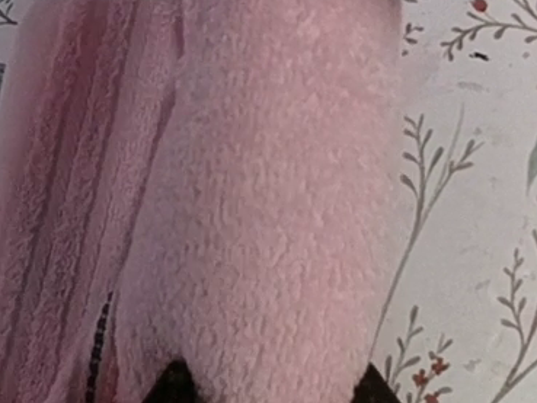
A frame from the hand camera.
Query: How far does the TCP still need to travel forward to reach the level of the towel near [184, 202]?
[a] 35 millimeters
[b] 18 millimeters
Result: [b] 18 millimeters
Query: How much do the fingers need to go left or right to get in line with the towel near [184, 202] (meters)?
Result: Left 0.017 meters
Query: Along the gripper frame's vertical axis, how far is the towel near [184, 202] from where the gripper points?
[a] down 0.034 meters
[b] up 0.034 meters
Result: [b] up 0.034 meters
